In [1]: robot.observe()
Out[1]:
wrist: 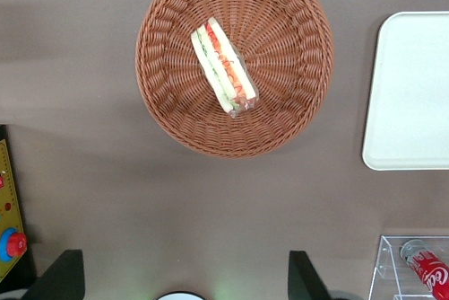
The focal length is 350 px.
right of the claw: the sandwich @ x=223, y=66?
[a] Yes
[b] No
a
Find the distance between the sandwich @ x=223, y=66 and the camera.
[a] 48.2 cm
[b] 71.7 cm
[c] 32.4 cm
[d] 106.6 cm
a
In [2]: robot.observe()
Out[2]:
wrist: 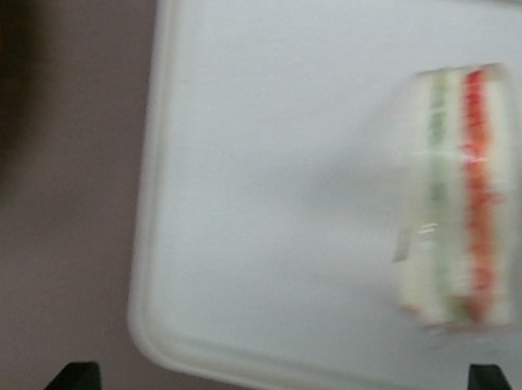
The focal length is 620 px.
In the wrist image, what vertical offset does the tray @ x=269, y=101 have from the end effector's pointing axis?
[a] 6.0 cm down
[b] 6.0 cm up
b
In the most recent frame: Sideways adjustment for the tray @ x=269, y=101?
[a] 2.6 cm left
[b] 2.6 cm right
a
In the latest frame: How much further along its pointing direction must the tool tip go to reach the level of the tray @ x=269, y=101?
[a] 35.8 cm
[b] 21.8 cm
b
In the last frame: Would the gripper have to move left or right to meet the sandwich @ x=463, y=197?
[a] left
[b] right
b
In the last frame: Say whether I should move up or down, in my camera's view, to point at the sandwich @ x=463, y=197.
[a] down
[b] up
b
